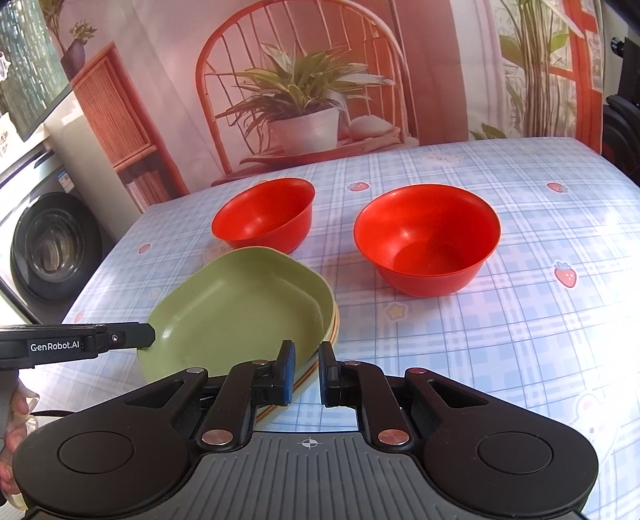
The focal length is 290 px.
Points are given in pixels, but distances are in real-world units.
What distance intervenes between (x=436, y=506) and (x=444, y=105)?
627mm

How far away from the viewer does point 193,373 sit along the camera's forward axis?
0.285 ft

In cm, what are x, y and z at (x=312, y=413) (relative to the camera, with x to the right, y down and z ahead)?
(0.4, 9.0, 18.8)

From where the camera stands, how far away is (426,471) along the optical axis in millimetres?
45

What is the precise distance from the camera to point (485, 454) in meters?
0.045

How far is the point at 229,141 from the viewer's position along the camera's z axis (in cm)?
57.9

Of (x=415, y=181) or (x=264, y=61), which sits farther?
(x=264, y=61)

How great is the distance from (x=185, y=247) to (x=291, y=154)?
0.313 m

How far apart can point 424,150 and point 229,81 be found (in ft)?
1.268

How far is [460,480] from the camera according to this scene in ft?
0.131

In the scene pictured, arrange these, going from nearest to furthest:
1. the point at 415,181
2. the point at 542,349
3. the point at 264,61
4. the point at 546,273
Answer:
the point at 542,349 < the point at 546,273 < the point at 415,181 < the point at 264,61

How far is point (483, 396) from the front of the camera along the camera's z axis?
66 mm

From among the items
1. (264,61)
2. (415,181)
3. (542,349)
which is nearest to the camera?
(542,349)

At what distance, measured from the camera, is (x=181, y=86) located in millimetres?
484

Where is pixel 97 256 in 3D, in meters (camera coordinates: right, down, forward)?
(-0.983, -0.107, 1.159)

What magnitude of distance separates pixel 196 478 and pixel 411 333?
194 mm

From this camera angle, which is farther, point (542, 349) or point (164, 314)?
point (164, 314)

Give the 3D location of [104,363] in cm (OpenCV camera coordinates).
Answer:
(-23.6, 9.8, 28.3)

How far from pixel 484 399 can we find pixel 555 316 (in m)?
0.179

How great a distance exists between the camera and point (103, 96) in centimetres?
48.3

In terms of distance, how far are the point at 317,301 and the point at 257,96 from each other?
1.621ft

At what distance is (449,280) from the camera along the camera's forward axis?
0.594 feet
